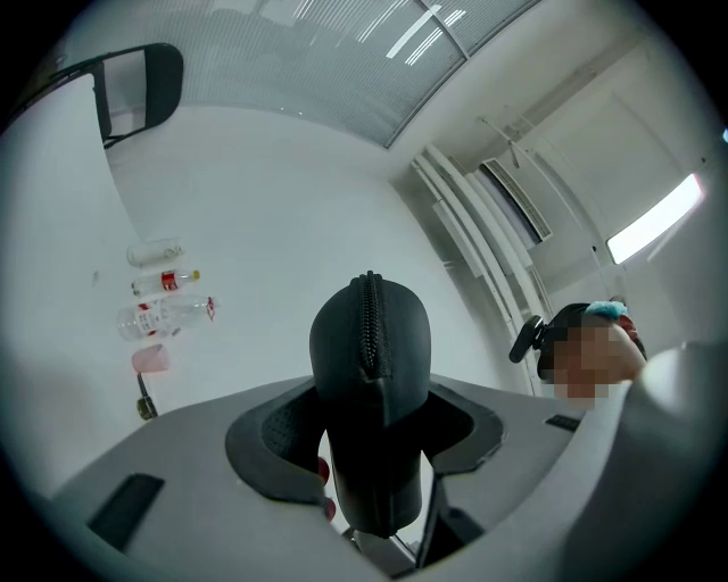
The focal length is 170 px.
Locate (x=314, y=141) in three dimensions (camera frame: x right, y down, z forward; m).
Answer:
(-0.381, -1.115, 1.019)

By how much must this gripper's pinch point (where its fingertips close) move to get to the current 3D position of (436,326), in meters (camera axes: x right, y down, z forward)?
(0.442, 0.180, 0.928)

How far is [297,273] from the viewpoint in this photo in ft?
2.232

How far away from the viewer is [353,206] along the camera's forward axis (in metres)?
1.114

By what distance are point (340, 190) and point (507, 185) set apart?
1.433m

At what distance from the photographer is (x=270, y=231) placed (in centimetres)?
68.5

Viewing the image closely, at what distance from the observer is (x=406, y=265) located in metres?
1.142

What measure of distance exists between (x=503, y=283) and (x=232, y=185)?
6.458 ft

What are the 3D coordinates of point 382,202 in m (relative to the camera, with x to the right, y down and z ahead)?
(0.149, -0.760, 1.392)

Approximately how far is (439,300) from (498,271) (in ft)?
2.065

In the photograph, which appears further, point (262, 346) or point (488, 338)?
point (488, 338)

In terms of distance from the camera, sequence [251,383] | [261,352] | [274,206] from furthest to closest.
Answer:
1. [274,206]
2. [261,352]
3. [251,383]

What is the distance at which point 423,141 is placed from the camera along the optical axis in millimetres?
1350

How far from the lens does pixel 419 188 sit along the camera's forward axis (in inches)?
79.03

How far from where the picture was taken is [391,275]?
3.304 feet

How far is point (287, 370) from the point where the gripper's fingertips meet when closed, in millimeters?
520

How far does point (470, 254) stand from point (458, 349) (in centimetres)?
88.0

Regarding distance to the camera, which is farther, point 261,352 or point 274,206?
point 274,206

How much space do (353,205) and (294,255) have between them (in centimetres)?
64.9

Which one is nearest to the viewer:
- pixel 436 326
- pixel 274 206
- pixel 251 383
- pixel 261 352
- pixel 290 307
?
pixel 251 383

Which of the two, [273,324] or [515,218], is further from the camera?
[515,218]

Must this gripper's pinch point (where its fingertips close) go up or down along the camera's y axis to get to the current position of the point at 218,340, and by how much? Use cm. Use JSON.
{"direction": "down", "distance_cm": 10.3}

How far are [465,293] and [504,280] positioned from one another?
1.292 feet

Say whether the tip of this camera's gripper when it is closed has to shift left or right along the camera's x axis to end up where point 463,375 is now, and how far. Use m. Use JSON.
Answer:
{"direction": "right", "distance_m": 0.648}

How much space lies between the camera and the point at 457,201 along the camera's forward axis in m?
1.368

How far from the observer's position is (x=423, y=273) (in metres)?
1.231

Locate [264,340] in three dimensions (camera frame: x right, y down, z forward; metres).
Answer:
(-0.333, 0.166, 0.508)
